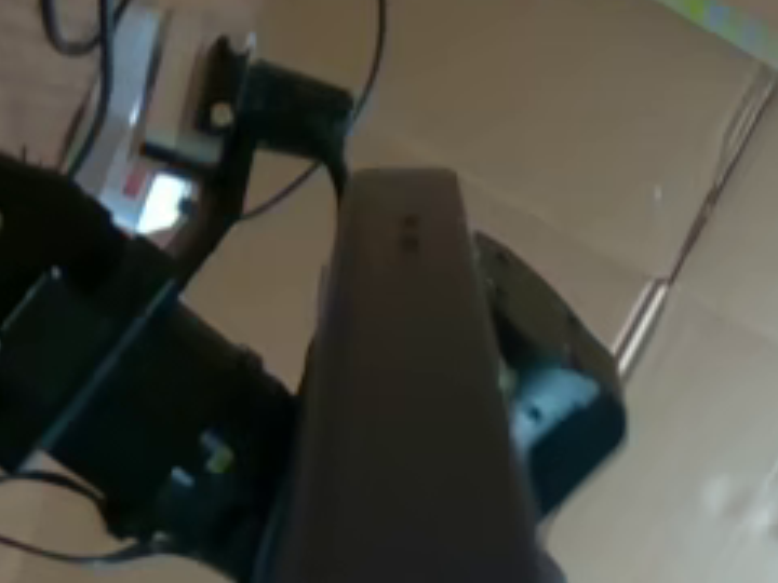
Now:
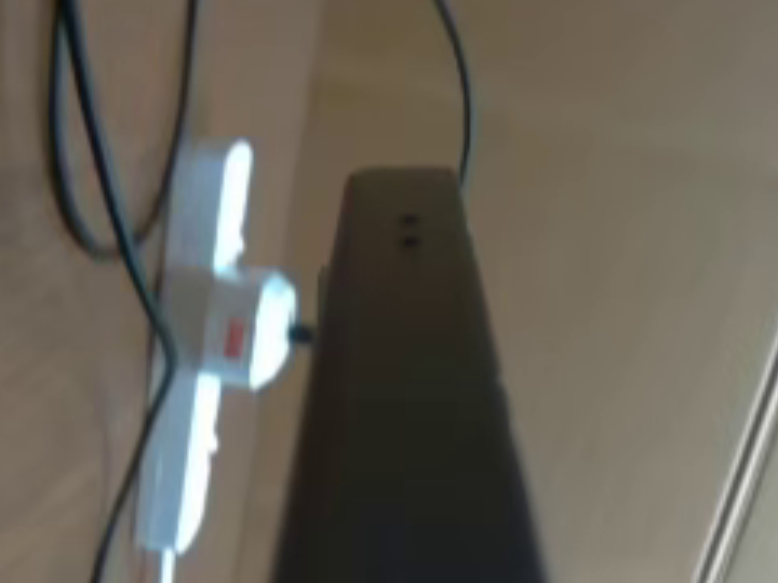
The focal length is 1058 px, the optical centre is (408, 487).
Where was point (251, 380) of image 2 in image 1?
[141, 221]
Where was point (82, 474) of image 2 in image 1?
out of view
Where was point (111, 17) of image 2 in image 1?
out of view
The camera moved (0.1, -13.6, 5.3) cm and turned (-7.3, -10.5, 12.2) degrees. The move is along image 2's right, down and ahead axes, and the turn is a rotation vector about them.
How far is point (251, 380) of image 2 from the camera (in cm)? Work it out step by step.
Match in image 1: (141, 221)
Lens distortion: small
Without the rotation = (141, 221) rotated by (7.3, 10.5, -12.2) degrees = (269, 128)
Parallax in y = 128 - 380 = -252 px
Pixels from centre = 128 - 487 = -359 px
Depth = (focal length * move down - pixels from centre * move ahead) / parallax = (1058 * (-13.6) - (-359) * 5.3) / (-252) = (-14388.8 - (-1902.7)) / (-252) = -12486.1 / (-252) = 49.5 cm
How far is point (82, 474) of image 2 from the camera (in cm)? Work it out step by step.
Match in image 1: out of view, so can't triangulate
Depth ~ 42.5 cm
